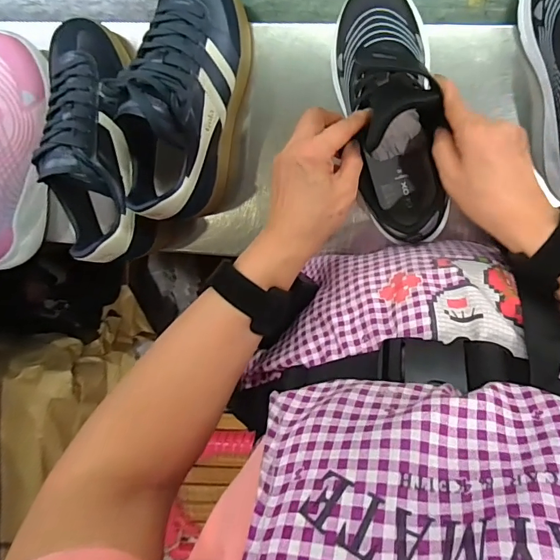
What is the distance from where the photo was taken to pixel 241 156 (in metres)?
0.526

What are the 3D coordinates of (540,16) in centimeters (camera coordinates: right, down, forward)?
(24.2, -24.4, 32.9)

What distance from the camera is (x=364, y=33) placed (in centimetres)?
36.2

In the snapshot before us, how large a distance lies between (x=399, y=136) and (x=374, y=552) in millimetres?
301

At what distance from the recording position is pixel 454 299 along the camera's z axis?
293mm

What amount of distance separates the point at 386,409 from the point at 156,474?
0.555 ft

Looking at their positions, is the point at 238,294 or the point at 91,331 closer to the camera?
the point at 238,294

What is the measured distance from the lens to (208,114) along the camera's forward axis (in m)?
0.430

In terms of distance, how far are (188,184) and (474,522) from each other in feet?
1.198

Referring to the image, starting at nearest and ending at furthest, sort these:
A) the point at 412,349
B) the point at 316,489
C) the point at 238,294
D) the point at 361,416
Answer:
the point at 316,489 → the point at 361,416 → the point at 412,349 → the point at 238,294

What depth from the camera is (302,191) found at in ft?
1.050

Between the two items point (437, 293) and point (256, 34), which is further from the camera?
point (256, 34)

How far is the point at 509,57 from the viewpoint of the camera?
382 millimetres

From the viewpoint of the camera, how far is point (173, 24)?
40.8 centimetres

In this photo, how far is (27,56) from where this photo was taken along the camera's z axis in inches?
19.89

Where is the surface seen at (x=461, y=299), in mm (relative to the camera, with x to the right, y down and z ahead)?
(128, 13, 291)

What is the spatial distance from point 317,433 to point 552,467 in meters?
0.105

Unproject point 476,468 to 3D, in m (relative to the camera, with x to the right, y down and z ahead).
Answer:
(0.088, 0.081, 0.195)

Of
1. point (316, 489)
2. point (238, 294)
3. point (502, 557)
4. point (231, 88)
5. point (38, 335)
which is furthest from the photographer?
point (38, 335)

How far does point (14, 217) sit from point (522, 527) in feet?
1.838

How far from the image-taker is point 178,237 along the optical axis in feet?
1.783

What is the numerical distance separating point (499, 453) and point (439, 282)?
13.4 centimetres
